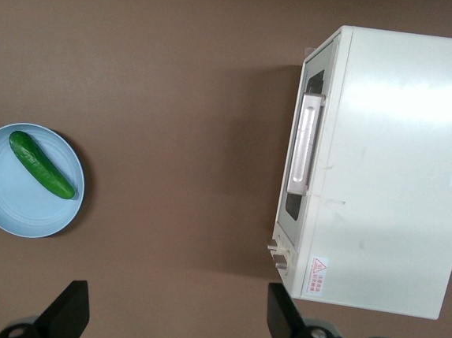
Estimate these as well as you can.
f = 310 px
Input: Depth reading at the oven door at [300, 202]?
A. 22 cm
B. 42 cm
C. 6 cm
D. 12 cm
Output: B. 42 cm
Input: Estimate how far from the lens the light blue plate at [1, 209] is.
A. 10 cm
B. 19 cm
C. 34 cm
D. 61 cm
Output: D. 61 cm
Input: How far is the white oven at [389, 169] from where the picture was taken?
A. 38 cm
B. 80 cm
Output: A. 38 cm
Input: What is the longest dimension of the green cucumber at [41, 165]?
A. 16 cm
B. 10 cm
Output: A. 16 cm
